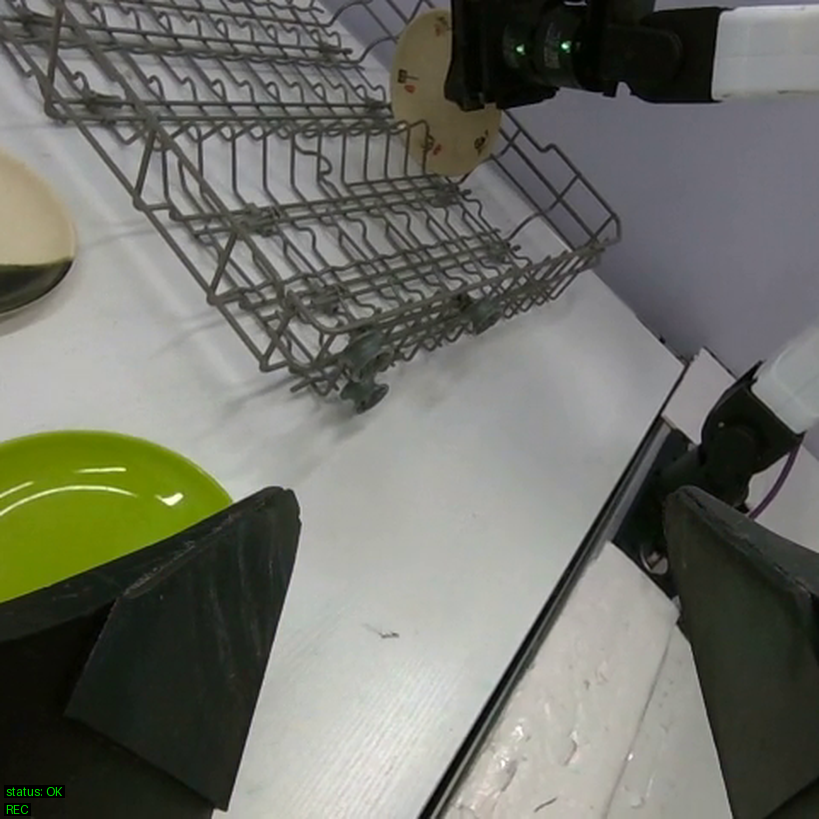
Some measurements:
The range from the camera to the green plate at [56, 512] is 31.7 cm.
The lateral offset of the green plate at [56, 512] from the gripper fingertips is 21.0 cm to the left.
